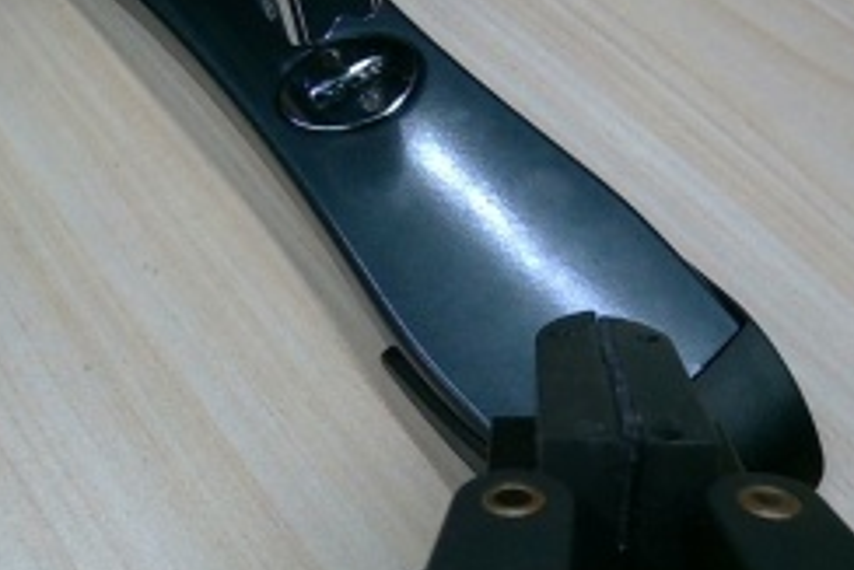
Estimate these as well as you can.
Operator: Looking at the round metal anvil at (351, 82), how wide is it in inches?
Robot: around 1.0 inches
Operator: depth from camera for the round metal anvil at (351, 82)
(in inches)
Robot: around 5.6 inches
